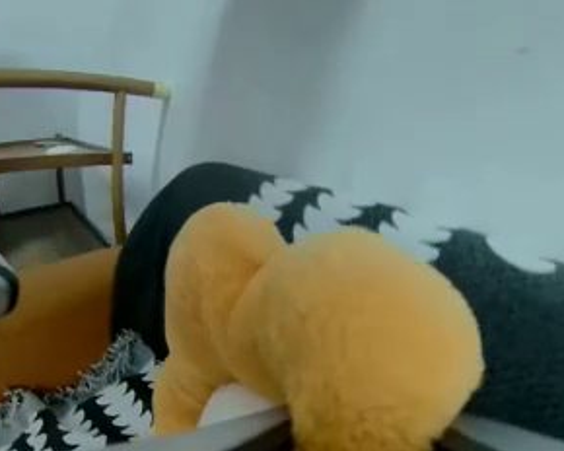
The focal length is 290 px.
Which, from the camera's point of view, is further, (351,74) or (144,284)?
(144,284)

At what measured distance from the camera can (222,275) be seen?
13.9cm

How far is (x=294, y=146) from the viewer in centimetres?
29.0

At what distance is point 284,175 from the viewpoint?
305mm

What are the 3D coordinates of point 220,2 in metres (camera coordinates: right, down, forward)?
(-0.093, -0.283, 0.353)

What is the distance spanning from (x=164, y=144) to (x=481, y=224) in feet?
1.58

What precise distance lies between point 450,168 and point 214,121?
0.975 ft

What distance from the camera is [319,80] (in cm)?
25.7

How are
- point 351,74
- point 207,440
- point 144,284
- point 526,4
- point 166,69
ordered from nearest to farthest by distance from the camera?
point 207,440 → point 526,4 → point 351,74 → point 144,284 → point 166,69

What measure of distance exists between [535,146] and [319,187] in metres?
0.17

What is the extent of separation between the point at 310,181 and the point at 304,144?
0.04 meters

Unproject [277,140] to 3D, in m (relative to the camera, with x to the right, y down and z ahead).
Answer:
(-0.007, -0.085, 0.306)

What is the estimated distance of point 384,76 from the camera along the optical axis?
0.21m

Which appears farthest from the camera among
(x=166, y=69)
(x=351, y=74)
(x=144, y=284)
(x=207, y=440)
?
(x=166, y=69)

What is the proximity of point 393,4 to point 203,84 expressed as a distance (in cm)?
27.3

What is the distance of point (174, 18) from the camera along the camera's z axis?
442 mm

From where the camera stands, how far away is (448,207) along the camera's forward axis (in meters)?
0.19

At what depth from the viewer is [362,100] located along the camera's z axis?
228mm

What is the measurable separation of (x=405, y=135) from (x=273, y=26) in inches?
7.58

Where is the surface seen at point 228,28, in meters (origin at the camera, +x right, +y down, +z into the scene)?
(-0.075, -0.239, 0.345)

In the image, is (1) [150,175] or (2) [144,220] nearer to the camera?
(2) [144,220]

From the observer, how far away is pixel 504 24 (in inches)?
5.47
